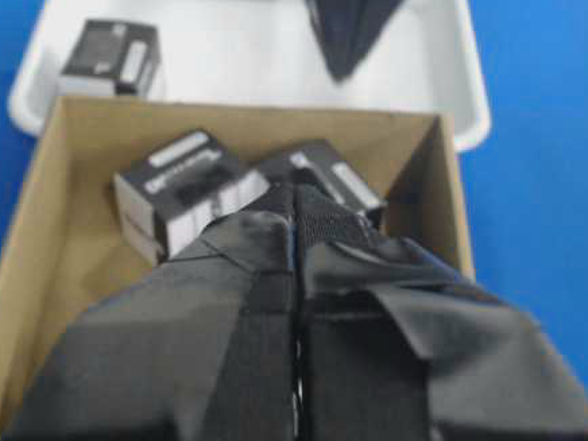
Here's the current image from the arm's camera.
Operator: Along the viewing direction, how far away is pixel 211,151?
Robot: About 438 mm.
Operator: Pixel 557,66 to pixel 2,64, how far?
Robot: About 366 mm.
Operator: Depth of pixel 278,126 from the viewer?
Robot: About 452 mm.
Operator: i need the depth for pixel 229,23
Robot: About 588 mm.
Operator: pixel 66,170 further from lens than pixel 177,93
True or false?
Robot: False.
